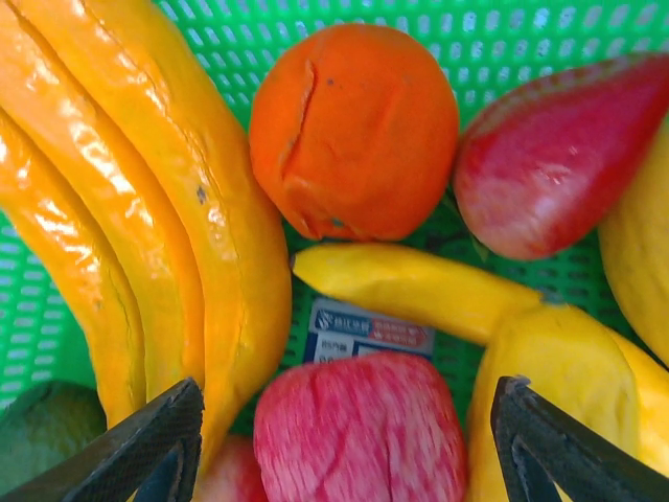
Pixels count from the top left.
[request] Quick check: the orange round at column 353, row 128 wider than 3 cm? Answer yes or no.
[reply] yes
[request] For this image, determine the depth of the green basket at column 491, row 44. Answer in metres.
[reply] ~0.139 m
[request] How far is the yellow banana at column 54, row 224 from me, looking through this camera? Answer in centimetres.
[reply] ~16.3 cm
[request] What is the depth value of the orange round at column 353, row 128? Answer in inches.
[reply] ~4.7 in
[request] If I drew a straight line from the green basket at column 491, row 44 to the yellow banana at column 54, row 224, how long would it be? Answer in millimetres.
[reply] ~178 mm
